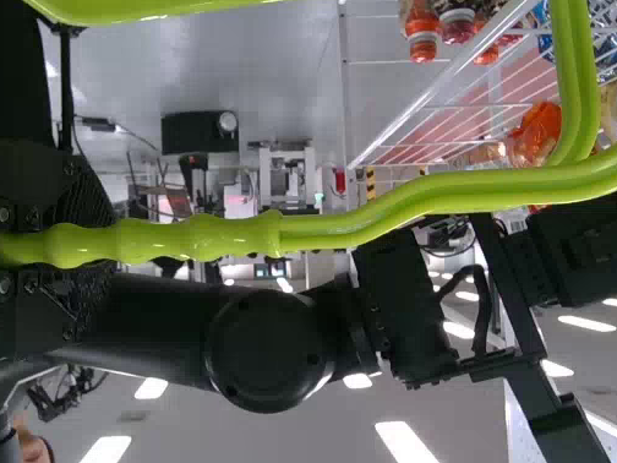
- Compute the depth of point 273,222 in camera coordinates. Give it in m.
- 0.151 meters
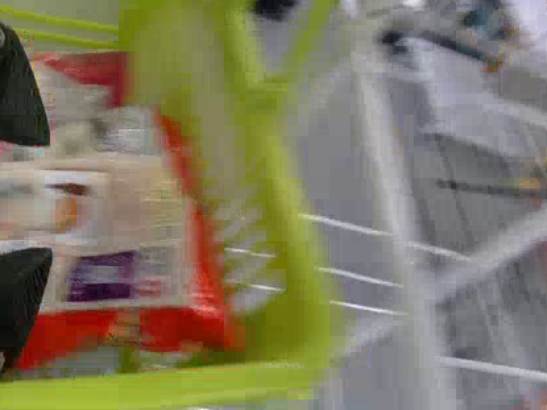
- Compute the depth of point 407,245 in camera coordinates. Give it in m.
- 0.216 meters
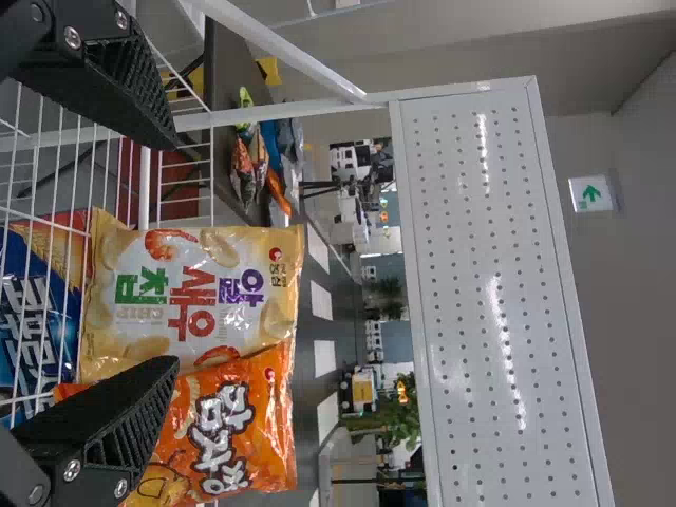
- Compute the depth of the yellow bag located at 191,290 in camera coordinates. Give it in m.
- 0.455 meters
